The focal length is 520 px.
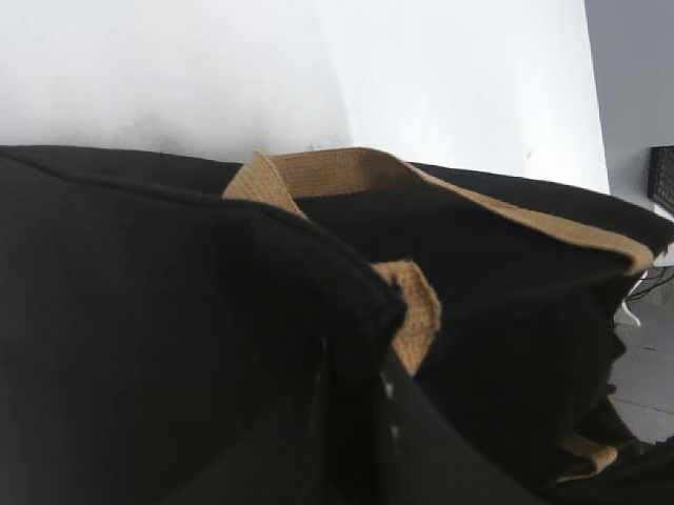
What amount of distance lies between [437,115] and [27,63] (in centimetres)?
26.5

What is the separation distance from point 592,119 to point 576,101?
40 mm

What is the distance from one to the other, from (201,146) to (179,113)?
0.020 meters

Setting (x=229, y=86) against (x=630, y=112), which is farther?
(x=630, y=112)

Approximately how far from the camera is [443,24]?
38.8 cm

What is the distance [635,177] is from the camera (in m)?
1.005

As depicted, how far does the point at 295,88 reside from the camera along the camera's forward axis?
1.020 ft

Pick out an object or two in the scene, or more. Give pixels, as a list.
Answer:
- tan handle [421,305]

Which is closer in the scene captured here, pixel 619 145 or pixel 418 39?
pixel 418 39

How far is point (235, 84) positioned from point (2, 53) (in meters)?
0.108

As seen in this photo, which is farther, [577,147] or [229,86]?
[577,147]

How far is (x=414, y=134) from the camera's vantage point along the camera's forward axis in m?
0.375

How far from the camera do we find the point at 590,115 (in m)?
0.545

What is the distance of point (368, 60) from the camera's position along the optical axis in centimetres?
34.4

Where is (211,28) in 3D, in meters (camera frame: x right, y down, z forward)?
(-0.068, -0.111, 0.277)

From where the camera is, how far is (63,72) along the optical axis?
23.6 cm

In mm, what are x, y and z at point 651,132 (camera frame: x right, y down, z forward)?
(542, -183, 905)

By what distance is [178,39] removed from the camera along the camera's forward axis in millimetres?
267
